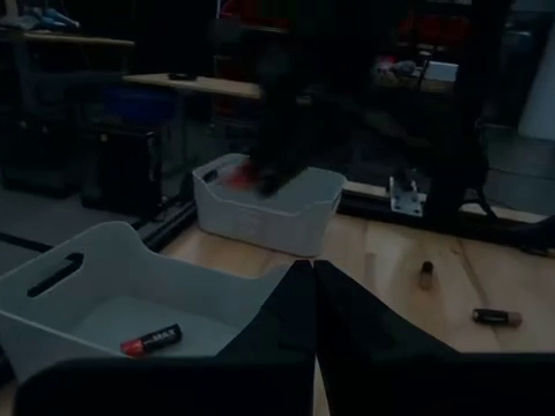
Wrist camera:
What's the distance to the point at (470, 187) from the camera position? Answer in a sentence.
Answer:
The point at (470, 187) sits about 22.9 inches away.
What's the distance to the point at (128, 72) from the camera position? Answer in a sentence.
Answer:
The point at (128, 72) sits about 139.4 inches away.
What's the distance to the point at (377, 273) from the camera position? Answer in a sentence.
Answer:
The point at (377, 273) sits about 18.4 inches away.
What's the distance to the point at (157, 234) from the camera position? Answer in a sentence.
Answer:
The point at (157, 234) sits about 18.5 inches away.
